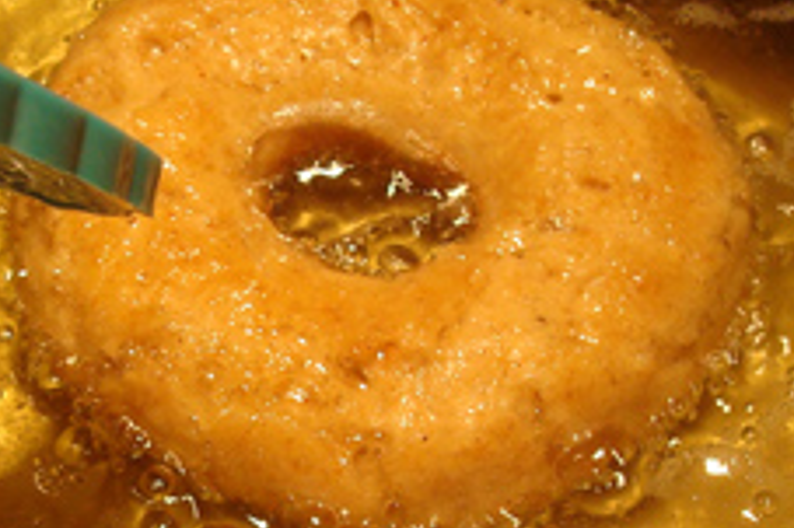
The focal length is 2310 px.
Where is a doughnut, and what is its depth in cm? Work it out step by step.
Pixel: (393, 236)
Opposite edges: (22, 208), (743, 270)
Apparent size = sqrt((743 - 22)^2 + (270 - 208)^2) = 724 px
Actual size ≈ 8.7 cm
Distance from the camera = focal length * actual size / apparent size = 2310 * 8.7 / 724 = 27.8 cm
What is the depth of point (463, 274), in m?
0.274
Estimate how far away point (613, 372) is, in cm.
27.1
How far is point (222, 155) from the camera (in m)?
0.283
